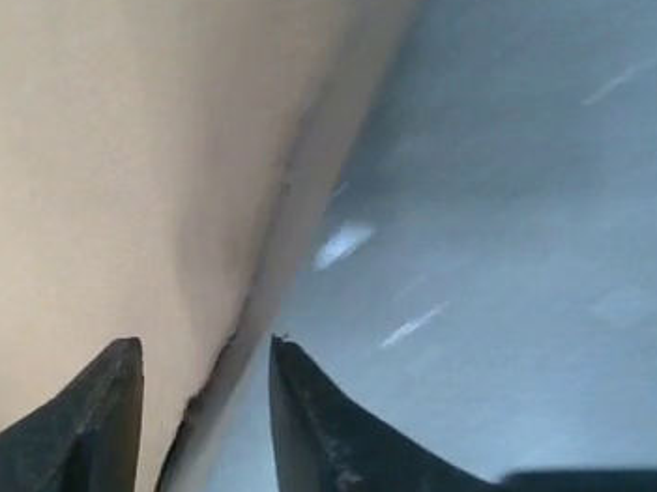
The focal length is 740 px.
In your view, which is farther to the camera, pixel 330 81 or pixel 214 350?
pixel 214 350

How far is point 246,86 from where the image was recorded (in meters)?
0.172

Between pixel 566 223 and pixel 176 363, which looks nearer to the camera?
pixel 566 223

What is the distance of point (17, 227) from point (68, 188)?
0.98 inches

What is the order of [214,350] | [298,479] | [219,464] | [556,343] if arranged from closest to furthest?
[298,479]
[556,343]
[214,350]
[219,464]

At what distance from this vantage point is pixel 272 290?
0.650 ft

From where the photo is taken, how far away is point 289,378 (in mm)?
124

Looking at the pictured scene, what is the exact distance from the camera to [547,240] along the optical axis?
0.570ft

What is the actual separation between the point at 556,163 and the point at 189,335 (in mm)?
108

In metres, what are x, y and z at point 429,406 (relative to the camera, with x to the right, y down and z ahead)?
(0.027, 0.043, 0.204)

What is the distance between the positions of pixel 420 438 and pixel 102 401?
0.123m

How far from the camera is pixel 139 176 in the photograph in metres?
0.191

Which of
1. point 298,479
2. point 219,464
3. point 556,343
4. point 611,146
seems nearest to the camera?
point 298,479

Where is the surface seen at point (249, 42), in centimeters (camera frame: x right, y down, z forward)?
(-1.8, -4.6, 16.7)

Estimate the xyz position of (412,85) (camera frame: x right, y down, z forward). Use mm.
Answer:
(18, -35, 164)

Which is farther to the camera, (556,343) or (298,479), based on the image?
(556,343)

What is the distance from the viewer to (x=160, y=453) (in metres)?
0.241

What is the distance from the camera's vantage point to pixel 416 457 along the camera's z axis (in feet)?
0.295

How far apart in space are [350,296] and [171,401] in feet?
0.239

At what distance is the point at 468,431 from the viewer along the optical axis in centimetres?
20.4

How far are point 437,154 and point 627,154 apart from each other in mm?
38

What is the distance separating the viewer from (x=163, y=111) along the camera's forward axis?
18.0cm

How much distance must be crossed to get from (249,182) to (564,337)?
0.275 feet
